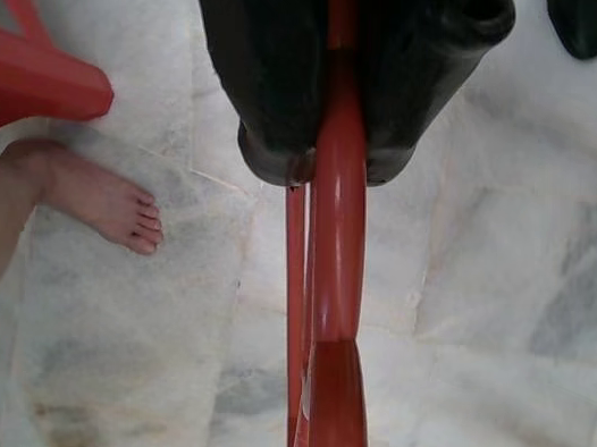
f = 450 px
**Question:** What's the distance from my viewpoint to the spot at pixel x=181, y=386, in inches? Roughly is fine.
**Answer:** around 27 in

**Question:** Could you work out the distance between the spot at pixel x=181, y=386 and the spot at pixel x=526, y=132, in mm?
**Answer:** around 630 mm

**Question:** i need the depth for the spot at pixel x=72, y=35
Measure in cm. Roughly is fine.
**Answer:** around 62 cm

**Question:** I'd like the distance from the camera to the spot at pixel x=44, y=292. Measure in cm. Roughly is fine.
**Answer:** around 68 cm

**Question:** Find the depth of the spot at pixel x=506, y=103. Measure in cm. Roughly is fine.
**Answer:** around 62 cm

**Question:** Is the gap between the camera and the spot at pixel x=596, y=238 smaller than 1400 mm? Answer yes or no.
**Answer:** yes

